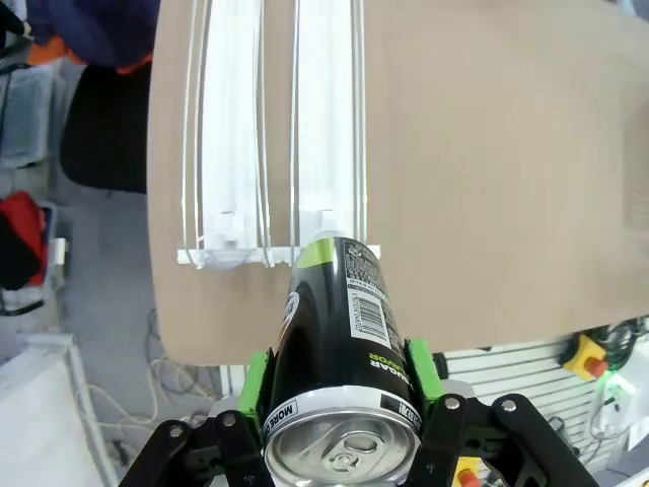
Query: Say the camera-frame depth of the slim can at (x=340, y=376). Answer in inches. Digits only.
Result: 4.3
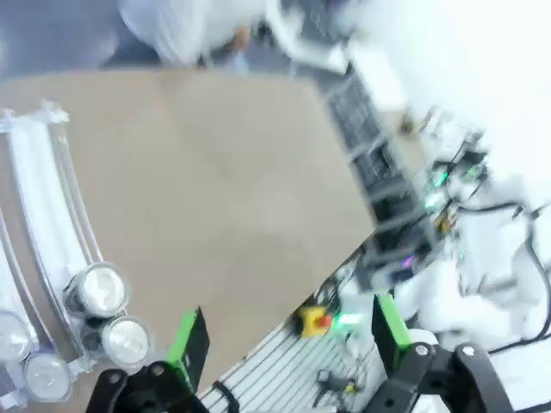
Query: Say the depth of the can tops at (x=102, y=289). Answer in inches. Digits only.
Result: 10.6
